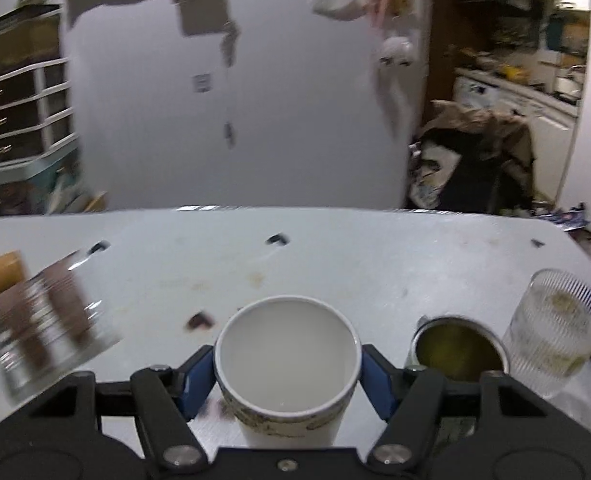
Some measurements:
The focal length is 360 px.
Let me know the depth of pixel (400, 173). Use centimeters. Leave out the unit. 116
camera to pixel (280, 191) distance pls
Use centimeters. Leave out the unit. 119
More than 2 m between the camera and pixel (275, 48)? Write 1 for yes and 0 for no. 0
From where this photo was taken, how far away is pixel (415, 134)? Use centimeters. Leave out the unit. 109
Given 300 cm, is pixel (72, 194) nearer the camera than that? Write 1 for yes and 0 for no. 1
